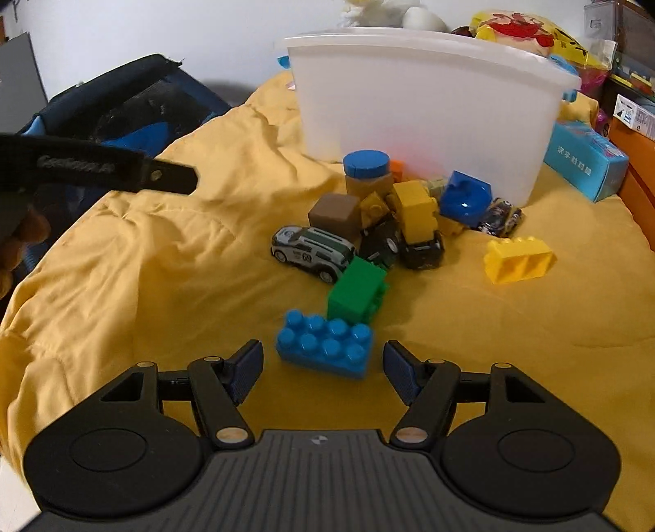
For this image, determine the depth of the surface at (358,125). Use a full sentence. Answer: The estimated depth of the surface at (358,125) from the camera is 10.4 in.
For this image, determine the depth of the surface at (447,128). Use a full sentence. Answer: The estimated depth of the surface at (447,128) from the camera is 8.8 in.
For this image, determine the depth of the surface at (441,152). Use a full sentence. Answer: The estimated depth of the surface at (441,152) from the camera is 9.6 in.
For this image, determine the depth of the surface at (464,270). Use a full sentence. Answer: The estimated depth of the surface at (464,270) from the camera is 7.8 in.
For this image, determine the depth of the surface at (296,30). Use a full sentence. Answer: The estimated depth of the surface at (296,30) from the camera is 25.9 in.
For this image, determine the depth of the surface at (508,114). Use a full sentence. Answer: The estimated depth of the surface at (508,114) from the camera is 7.3 in.
